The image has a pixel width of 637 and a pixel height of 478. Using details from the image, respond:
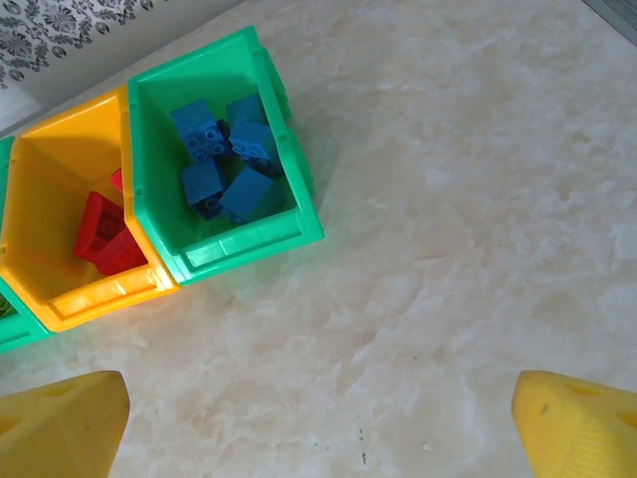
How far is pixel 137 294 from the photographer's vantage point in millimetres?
307

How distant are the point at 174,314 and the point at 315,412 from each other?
146 millimetres

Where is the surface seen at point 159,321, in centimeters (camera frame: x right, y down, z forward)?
(-13.6, 6.7, 33.4)

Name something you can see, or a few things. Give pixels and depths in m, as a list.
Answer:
- blue bin (249, 243): 0.292 m

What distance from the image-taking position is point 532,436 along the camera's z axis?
0.285 feet

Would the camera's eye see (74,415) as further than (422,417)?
No

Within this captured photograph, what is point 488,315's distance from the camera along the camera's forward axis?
0.267m

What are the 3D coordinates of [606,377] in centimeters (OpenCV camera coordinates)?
(17.5, 8.2, 23.6)

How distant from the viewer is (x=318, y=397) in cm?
27.7

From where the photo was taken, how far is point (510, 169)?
300mm

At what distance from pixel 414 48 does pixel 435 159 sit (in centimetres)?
12.6

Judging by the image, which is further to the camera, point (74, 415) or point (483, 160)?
point (483, 160)

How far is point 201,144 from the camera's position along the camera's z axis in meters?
0.327

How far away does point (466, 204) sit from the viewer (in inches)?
11.78

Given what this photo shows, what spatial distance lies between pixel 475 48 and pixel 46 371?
1.580 ft

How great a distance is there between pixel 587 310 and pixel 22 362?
464 millimetres

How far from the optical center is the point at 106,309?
314 millimetres

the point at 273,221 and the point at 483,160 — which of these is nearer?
the point at 273,221
